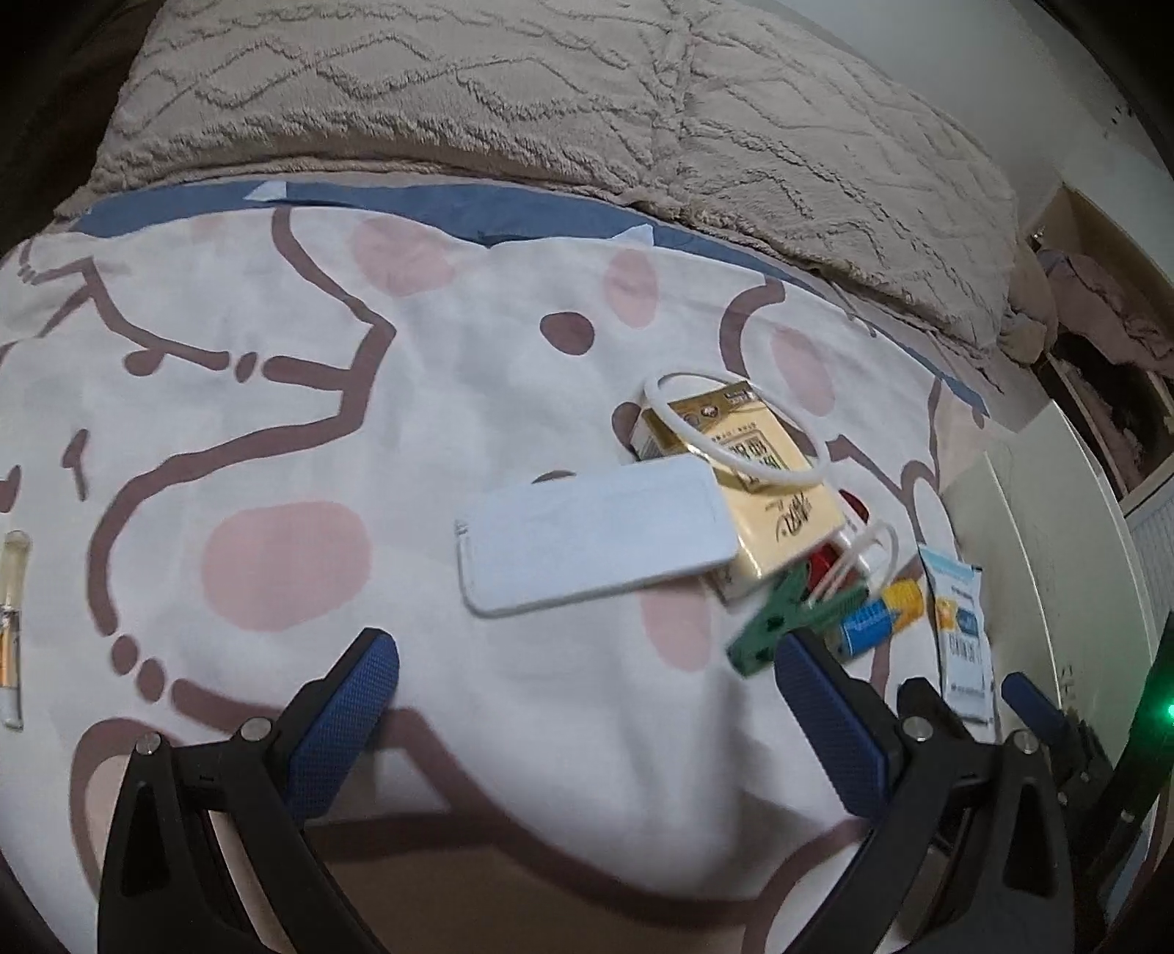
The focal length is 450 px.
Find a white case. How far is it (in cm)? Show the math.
Location: (621, 528)
Endpoints: (459, 560), (725, 505)
Size in the image = √((725 − 459)² + (560 − 505)²) = 272 px
Actual size ≈ 8.4 cm
Depth = focal length × actual size ÷ size in the image = 450 × 8.4 ÷ 272 = 13.9 cm
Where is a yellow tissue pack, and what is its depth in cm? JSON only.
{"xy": [780, 525], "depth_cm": 14.3}
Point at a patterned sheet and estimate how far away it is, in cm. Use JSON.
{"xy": [254, 415], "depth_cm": 13.4}
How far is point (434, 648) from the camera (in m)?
0.117
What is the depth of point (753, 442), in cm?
15.7
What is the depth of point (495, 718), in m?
0.111
